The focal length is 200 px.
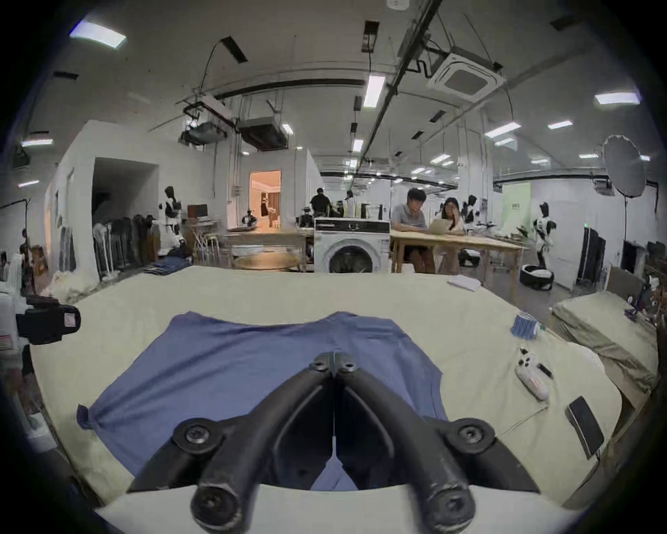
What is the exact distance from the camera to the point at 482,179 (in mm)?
4885

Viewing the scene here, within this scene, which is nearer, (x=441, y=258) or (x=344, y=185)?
(x=441, y=258)

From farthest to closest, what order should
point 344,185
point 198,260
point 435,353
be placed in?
1. point 344,185
2. point 198,260
3. point 435,353

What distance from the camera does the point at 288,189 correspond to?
6023 mm

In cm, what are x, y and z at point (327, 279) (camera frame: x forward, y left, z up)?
(95.5, 2.9, -6.1)

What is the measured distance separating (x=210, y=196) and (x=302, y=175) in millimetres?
3067

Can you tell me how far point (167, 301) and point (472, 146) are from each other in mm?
7874

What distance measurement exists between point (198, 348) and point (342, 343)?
33.9 centimetres

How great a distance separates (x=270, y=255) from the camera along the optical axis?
2.109 m

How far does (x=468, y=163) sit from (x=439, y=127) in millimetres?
2671

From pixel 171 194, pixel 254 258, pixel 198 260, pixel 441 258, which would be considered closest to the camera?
pixel 254 258

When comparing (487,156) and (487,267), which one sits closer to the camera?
(487,267)

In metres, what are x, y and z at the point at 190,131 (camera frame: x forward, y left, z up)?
(3.642, 3.970, 3.763)

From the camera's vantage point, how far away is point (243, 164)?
574.0 cm

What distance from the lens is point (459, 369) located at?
33.6cm

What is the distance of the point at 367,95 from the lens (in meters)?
2.945

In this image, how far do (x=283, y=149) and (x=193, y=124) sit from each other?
3.058 m

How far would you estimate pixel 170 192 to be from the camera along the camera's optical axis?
8.906ft

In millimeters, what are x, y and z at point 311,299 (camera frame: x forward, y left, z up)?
(711, 80, -117)

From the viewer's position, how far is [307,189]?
6303 mm

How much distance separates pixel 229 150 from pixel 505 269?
818.7 cm

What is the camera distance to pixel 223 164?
502.8cm

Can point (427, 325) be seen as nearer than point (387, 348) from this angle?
No
